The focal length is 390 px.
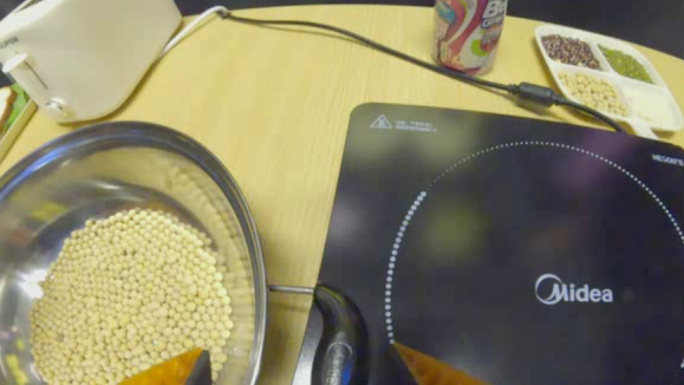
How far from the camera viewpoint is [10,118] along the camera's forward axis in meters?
0.353

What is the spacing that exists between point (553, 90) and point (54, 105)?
20.04 inches

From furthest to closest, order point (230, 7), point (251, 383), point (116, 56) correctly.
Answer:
1. point (230, 7)
2. point (116, 56)
3. point (251, 383)

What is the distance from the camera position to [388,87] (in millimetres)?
339

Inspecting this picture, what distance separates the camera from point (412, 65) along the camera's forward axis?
1.170 feet

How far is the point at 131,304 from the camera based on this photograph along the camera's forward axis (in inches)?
8.02

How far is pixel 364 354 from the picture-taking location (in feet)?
0.541

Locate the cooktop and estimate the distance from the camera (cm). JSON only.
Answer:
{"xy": [531, 297], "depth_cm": 17.2}

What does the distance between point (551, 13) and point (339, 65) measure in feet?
1.276

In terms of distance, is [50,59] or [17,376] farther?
[50,59]

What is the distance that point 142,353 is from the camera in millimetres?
186

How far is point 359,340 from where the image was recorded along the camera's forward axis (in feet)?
0.549

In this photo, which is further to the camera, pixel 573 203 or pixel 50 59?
pixel 50 59

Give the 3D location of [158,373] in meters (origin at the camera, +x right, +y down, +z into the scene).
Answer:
(-0.063, 0.073, 0.109)

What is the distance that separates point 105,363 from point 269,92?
29.8 cm

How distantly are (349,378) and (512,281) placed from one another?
0.098 m

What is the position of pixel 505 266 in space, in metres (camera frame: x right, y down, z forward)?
(0.087, 0.043, 0.185)

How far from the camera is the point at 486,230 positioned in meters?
0.199
